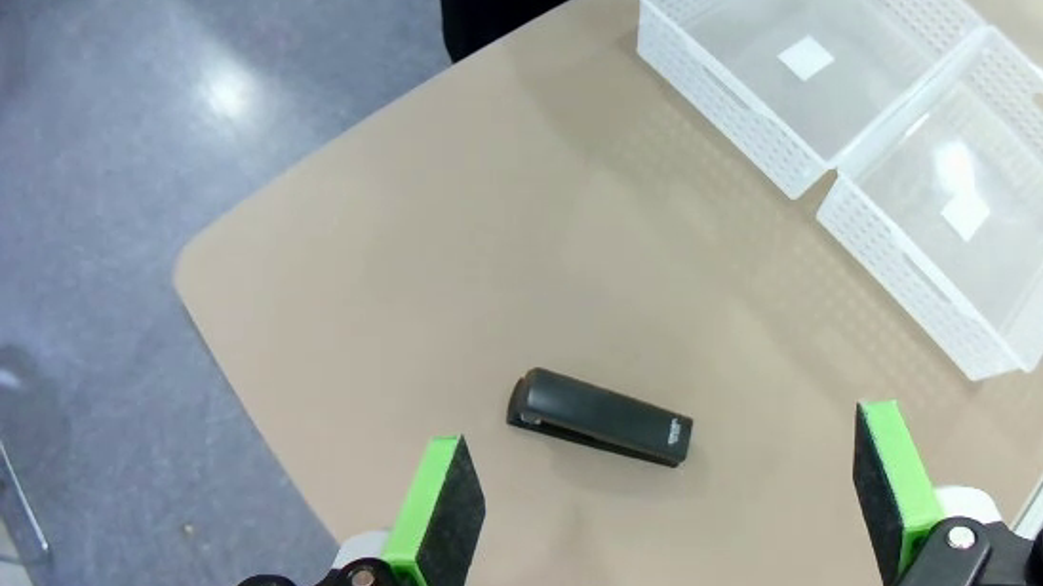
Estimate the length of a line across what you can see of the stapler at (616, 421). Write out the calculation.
Actual span ≈ 11.7 cm
Edges: (513, 393), (689, 442)
Span in the image = √((689 − 513)² + (442 − 393)²) = 183 px
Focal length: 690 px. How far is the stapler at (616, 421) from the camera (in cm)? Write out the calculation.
Depth = focal length × actual span / span in the image = 690 × 11.7 / 183 = 44.1 cm
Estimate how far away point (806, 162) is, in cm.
50.8
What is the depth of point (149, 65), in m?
1.574
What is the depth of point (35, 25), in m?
1.590
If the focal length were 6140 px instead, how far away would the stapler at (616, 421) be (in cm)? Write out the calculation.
Depth = focal length × actual span / span in the image = 6140 × 11.7 / 183 = 392.6 cm
